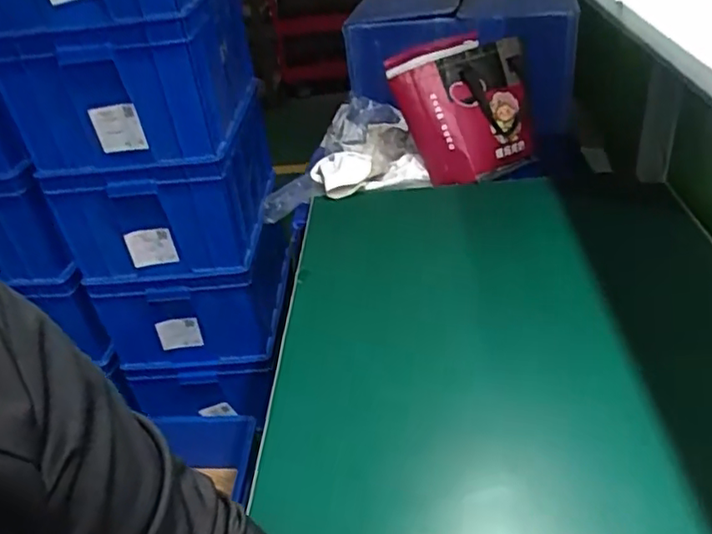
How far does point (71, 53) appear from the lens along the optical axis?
1.129m

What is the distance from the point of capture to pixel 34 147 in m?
1.251

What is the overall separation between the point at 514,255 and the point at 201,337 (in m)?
0.843

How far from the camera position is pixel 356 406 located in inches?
49.30

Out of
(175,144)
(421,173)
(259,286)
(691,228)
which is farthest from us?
(259,286)

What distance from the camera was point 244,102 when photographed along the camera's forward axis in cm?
162.7

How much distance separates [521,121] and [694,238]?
0.459 m

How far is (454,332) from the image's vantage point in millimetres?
1138

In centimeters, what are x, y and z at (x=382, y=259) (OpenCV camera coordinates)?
(5.1, -1.5, 115.5)

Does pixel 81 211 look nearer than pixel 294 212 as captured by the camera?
No

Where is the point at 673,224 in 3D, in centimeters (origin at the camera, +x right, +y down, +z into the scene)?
(43.8, -5.8, 83.8)

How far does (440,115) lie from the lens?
1.104 m

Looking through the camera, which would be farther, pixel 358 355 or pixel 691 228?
pixel 358 355

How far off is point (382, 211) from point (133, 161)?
1.771 ft

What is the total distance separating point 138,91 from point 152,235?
0.337 meters

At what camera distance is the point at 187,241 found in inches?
54.73

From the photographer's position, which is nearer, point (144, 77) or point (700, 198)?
point (700, 198)

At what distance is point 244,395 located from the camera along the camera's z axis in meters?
1.579

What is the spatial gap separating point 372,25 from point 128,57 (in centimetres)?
50.9

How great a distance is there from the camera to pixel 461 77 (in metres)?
1.123

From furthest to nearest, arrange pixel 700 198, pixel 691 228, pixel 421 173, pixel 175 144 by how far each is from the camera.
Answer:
pixel 175 144
pixel 421 173
pixel 700 198
pixel 691 228

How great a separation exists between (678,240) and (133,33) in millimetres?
975

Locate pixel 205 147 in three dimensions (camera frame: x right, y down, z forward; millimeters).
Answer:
(-321, -256, 1299)
